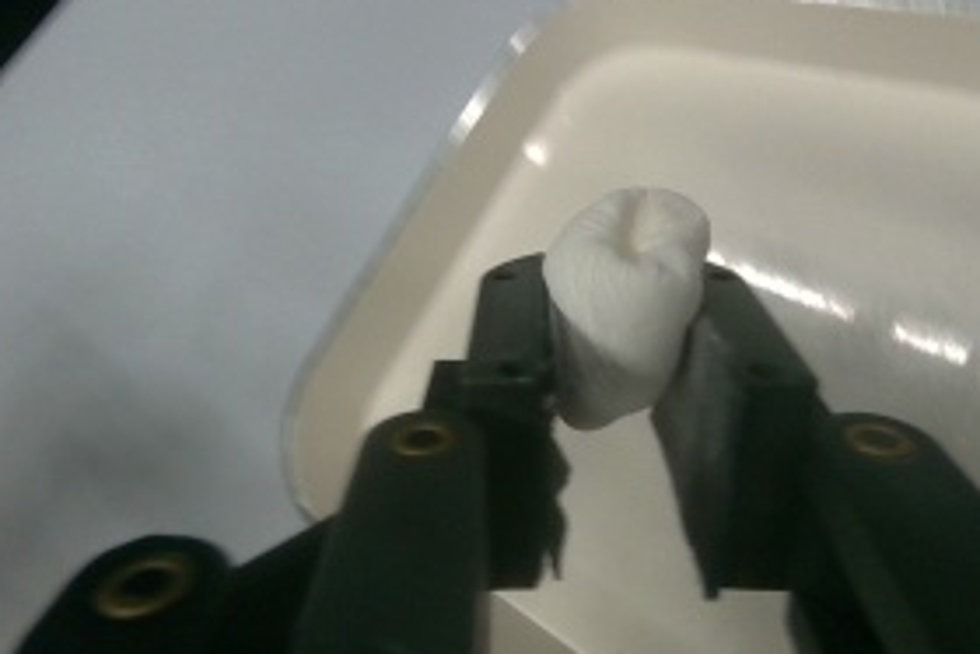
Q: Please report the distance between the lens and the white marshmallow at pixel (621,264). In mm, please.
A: Depth: 91 millimetres.
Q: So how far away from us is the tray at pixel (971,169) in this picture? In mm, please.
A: I'd estimate 149 millimetres.
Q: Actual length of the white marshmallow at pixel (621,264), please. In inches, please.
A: My estimate is 1.1 inches.
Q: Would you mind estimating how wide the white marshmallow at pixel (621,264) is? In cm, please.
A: Looks like 1.6 centimetres.
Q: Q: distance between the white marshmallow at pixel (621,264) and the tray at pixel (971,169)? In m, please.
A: Roughly 0.098 metres in a straight line.
